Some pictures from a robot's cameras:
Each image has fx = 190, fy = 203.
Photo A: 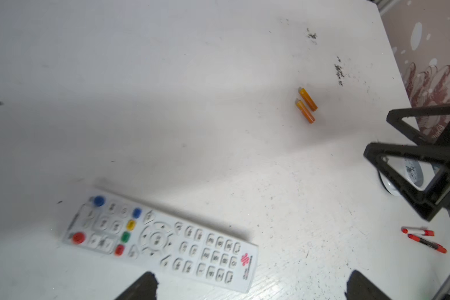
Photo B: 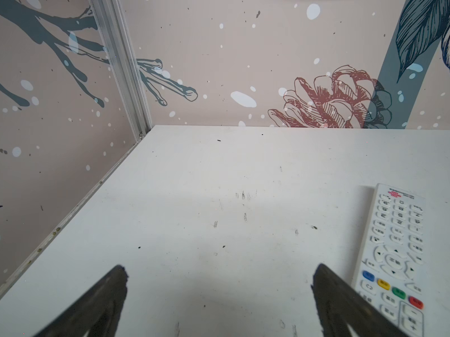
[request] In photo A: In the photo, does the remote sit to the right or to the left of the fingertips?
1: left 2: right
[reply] 1
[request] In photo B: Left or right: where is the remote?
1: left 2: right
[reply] 2
